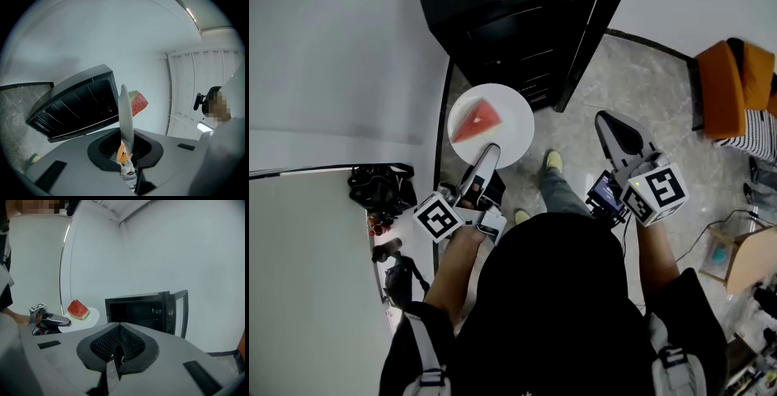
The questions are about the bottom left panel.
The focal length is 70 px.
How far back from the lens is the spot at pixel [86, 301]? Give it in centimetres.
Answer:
Somewhere near 72.1 centimetres.
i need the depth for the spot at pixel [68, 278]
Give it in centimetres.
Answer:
The depth is 59.7 centimetres.
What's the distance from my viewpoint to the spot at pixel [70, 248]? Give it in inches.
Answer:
That's 22.5 inches.
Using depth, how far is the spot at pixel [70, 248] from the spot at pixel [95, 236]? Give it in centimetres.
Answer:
I'd say 46.8 centimetres.
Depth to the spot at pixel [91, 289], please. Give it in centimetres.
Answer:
I'd estimate 75.6 centimetres.
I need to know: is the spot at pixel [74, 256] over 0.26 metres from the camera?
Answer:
Yes.
